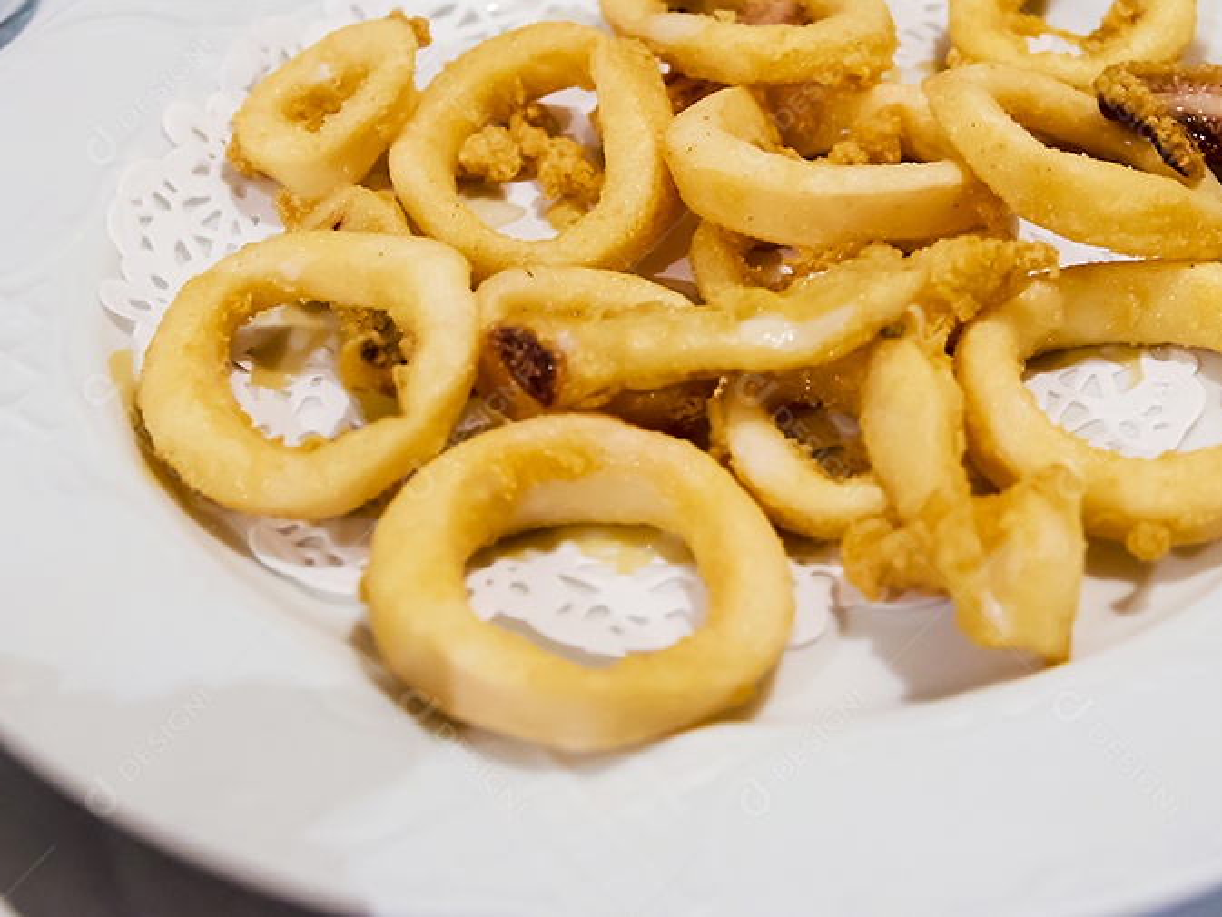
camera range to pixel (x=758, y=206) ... 0.332 m.
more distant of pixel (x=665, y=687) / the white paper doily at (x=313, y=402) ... The white paper doily at (x=313, y=402).
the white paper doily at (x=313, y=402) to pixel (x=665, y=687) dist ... 0.089 m.
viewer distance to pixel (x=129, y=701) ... 0.269 m.
